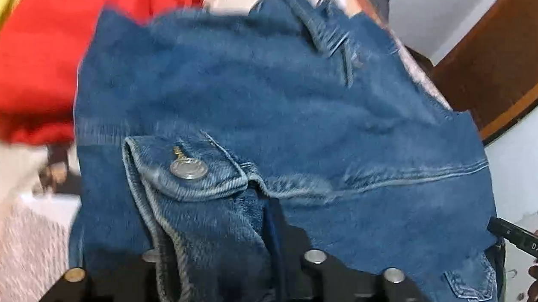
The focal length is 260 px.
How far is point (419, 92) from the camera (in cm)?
28.0
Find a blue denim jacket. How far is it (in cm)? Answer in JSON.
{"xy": [297, 101], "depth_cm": 19.0}
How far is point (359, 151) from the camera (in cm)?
17.4
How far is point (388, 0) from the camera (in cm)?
114.3
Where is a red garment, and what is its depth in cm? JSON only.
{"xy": [42, 42], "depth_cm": 17.4}
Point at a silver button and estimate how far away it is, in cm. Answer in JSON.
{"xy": [187, 168], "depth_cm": 11.6}
